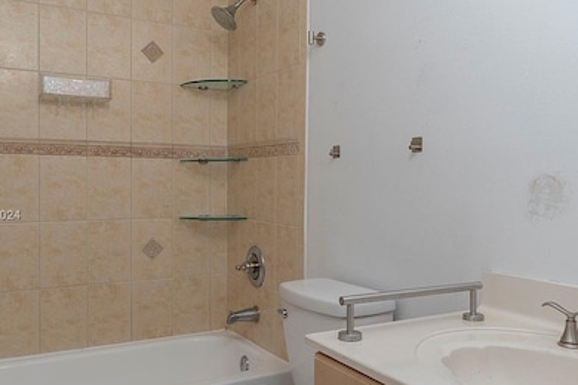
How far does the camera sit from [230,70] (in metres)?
2.76

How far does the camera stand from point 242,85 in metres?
2.62

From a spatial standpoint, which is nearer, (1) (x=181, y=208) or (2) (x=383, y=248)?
(2) (x=383, y=248)

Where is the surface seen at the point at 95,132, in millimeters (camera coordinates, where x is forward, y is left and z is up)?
(2481, 865, 266)

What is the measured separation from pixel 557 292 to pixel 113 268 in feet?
6.41

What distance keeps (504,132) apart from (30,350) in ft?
6.90

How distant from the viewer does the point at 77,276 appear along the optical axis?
8.02 ft

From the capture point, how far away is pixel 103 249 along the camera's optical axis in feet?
8.18

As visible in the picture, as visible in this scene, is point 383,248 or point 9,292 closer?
point 383,248

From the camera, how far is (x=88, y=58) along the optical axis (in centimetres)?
246

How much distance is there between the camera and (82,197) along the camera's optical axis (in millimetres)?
2454

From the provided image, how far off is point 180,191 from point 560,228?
6.16 ft

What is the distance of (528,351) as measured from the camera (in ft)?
3.41

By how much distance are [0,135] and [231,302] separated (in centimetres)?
128

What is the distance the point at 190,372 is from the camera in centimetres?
262

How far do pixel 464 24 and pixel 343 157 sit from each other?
2.09 ft

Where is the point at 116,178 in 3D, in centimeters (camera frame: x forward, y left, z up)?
(252, 79, 6)

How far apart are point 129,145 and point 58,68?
0.43m

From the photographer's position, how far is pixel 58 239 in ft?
7.89

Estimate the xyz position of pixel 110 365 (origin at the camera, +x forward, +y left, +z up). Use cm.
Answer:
(244, 80, -78)

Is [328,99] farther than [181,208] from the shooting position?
No

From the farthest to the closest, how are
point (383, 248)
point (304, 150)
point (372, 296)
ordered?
point (304, 150)
point (383, 248)
point (372, 296)

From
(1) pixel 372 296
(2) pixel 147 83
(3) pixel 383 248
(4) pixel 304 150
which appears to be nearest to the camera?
(1) pixel 372 296
